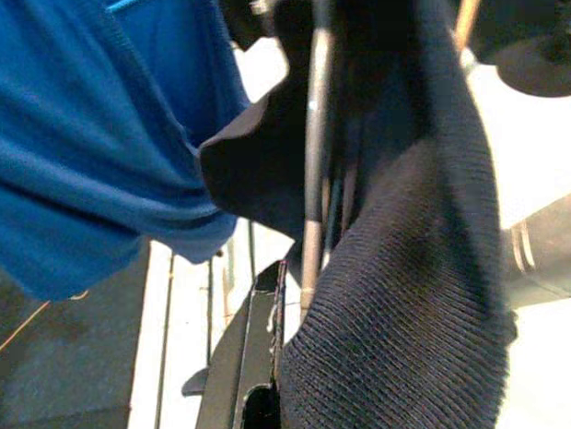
[request] the depth at the spot at [395, 366]? Give it in millimetres.
[reply] Depth: 63 mm.
[request] Would the spot at [519, 224] be farther from the viewpoint than the spot at [412, 363]?
[reply] Yes.
[request] What's the camera depth reading for the spot at [203, 288]? Give it in millimetres.
[reply] I'd say 969 mm.
[request] So how far away from us is the spot at [557, 255] in this picture? Give it in millimetres.
[reply] That's 325 mm.
[request] What's the distance to the spot at [433, 328] from the camera position? Give it in millimetres.
[reply] 65 mm, roughly.
[request] Check whether the distance from the camera to the spot at [533, 282] exceeds 600 mm.
[reply] No.
[request] Based on this photo, what's the distance between the spot at [395, 366] and the spot at [519, 224]? Give it in millimetres.
[reply] roughly 386 mm
[request] Q: distance between the spot at [533, 282] and the spot at [412, 363]? Give it in millimetres.
[reply] Around 371 mm.
